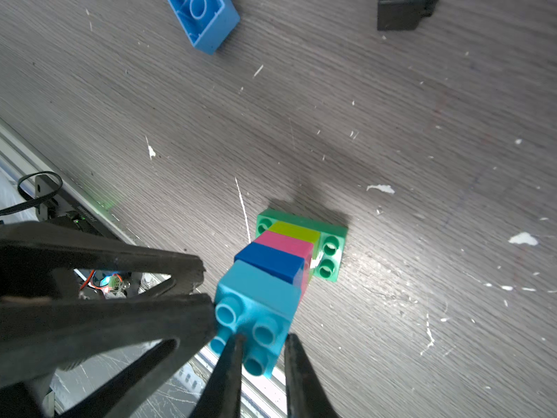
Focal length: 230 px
Query: In the actual world, the surface at <274, 205> is how far from the surface at <233, 275> in cm?
Result: 9.1 cm
Query: In the actual world, the surface at <353, 75> is how far from the surface at <267, 138> in cm?
Result: 6.7 cm
Query: In the actual world, the surface at <327, 214> is how far from the surface at <219, 381> in cm?
Result: 12.4 cm
